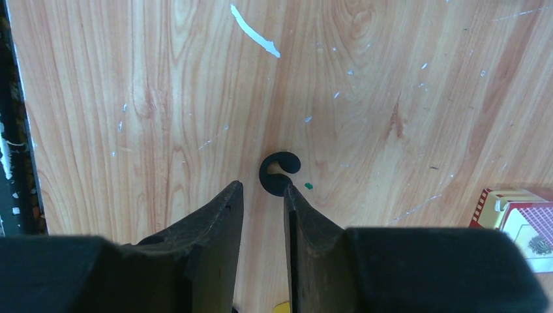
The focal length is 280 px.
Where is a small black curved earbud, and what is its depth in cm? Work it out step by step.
Pixel: (275, 182)
Opposite edges: (268, 191), (287, 152)
Span in pixels = √((287 − 268)² + (191 − 152)²) = 43 px
True span ≈ 2.8 cm
Distance = focal length × true span / span in pixels = 280 × 2.8 / 43 = 18.2 cm
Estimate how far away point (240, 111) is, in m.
0.156
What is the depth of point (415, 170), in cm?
18.8
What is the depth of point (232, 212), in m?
0.117
